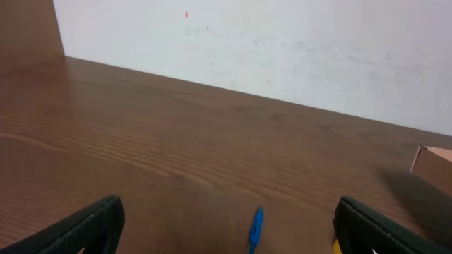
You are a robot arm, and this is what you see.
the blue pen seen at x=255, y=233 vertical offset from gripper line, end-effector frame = Down 15.7 centimeters
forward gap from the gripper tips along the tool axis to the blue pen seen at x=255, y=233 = 11.5 centimeters
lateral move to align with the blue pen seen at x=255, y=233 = Right 3.3 centimeters
